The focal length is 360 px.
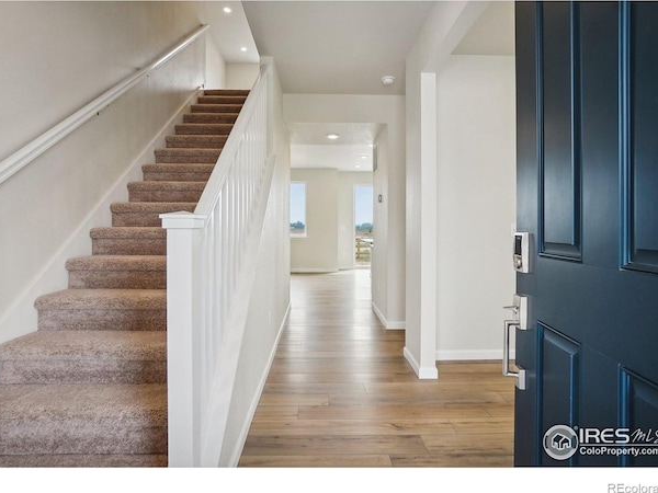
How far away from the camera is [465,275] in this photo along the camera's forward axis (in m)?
3.18

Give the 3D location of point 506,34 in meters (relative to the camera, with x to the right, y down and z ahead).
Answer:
(1.35, -1.62, 2.73)

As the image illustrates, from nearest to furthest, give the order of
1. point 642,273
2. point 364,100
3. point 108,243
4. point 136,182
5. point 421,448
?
1. point 642,273
2. point 421,448
3. point 108,243
4. point 136,182
5. point 364,100

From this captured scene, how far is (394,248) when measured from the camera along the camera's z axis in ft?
13.8

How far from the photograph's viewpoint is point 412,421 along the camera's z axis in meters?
2.10

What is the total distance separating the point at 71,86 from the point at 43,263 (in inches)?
45.8

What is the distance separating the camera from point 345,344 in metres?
3.55

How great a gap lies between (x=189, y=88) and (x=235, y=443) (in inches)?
169

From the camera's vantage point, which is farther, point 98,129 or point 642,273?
point 98,129

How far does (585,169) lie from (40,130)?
2.60 meters

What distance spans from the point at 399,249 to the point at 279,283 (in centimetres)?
150

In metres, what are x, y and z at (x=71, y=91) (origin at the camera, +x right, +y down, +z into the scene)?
(-1.67, -1.01, 2.30)

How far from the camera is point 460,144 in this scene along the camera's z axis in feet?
10.2

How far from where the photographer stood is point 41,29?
6.69ft

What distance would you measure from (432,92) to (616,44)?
7.37ft

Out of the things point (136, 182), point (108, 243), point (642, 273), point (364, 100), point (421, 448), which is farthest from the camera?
point (364, 100)

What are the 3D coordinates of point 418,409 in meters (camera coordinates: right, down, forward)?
(0.56, 1.03, 2.25)

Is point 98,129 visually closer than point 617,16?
No

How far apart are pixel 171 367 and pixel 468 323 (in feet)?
8.71

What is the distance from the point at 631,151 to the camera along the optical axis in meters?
0.65

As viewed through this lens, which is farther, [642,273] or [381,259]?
[381,259]

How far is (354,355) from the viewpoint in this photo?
3.24 meters

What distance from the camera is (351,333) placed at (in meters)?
3.95
